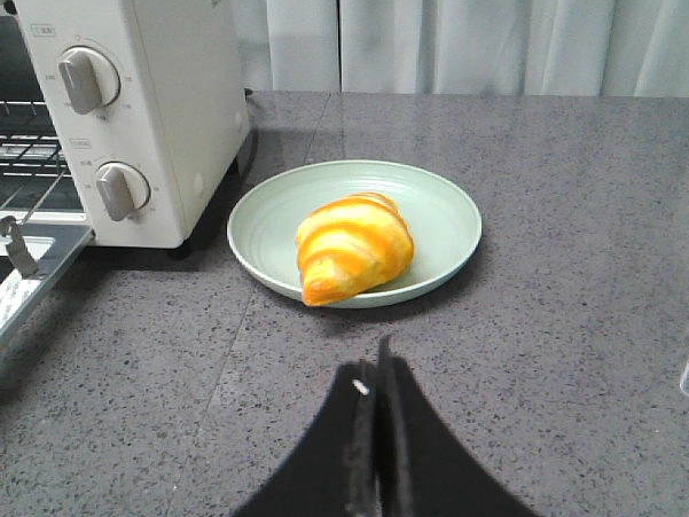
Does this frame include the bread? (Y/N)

Y

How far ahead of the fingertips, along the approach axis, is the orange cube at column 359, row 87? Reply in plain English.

I can't answer that: there isn't an orange cube in the photo.

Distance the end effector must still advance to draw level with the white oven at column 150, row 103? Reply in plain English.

0.258m in the pointing direction.

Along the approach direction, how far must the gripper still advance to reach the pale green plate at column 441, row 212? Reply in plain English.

About 0.358m.

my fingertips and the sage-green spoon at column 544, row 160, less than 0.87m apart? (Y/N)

I can't tell, because I don't see any sage-green spoon.

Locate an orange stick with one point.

The camera can't see the orange stick from here.

